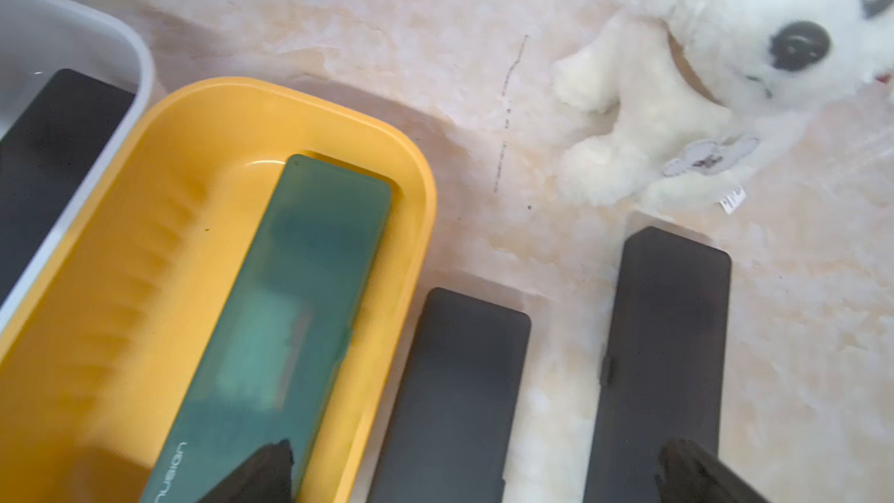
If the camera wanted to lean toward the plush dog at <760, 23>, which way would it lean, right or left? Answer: Right.
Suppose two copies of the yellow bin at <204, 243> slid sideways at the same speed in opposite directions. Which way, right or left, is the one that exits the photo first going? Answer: Left.
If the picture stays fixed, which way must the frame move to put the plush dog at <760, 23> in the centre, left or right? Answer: Right.
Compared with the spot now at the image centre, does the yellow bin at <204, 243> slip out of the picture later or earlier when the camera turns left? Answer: Later.
